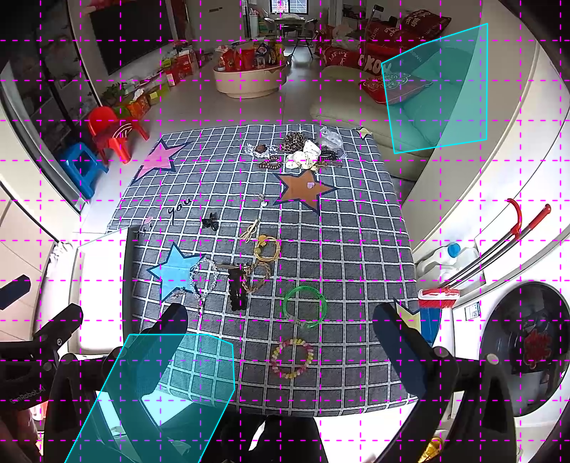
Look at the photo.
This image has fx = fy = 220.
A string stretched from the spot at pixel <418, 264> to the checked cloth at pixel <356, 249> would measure 741 mm.
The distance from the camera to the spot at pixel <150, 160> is 628 mm.
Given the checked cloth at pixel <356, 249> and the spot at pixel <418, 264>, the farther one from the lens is the spot at pixel <418, 264>.
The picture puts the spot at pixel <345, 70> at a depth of 1173 mm.
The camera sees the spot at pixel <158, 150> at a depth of 656 mm.
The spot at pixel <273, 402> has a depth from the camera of 311 mm.
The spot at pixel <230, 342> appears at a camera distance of 366 mm.
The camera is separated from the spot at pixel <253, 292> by 412 mm.
